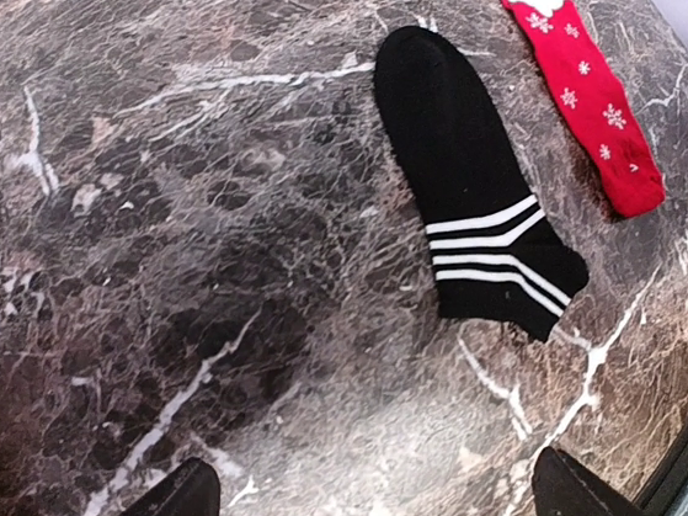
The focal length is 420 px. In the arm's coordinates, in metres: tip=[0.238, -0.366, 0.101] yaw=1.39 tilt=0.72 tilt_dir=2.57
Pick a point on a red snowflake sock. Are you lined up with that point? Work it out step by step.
Red snowflake sock: pixel (590, 96)
Spot straight below the gripper: (312, 427)
Gap right in the image ≈ 0.196 m
Gap up in the image ≈ 0.207 m
Image right, in the arm's axes = (cos(yaw), sin(yaw)) = (cos(1.39), sin(1.39)) = (0.180, 0.984)
Image up, in the arm's axes = (-sin(yaw), cos(yaw)) = (-0.984, 0.180)
Move = gap right · image right + gap up · image up = 0.196 · (0.180, 0.984) + 0.207 · (-0.984, 0.180) = (-0.168, 0.230) m
Target = tip + move = (0.238, -0.366) + (-0.168, 0.230) = (0.070, -0.136) m
Distance to move = √((-0.168)² + 0.230²) = 0.285 m
Lined up (within 0.02 m)? 0.285 ≥ 0.02, so no
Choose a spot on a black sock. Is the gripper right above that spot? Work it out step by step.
Black sock: pixel (502, 265)
Spot straight below the gripper: (312, 427)
Gap right in the image ≈ 0.099 m
Gap up in the image ≈ 0.077 m
Image right, in the arm's axes = (cos(yaw), sin(yaw)) = (cos(1.39), sin(1.39)) = (0.180, 0.984)
Image up, in the arm's axes = (-sin(yaw), cos(yaw)) = (-0.984, 0.180)
Move = gap right · image right + gap up · image up = 0.099 · (0.180, 0.984) + 0.077 · (-0.984, 0.180) = (-0.058, 0.111) m
Target = tip + move = (0.238, -0.366) + (-0.058, 0.111) = (0.180, -0.255) m
Distance to move = √((-0.058)² + 0.111²) = 0.125 m
Lined up (within 0.02 m)? 0.125 ≥ 0.02, so no
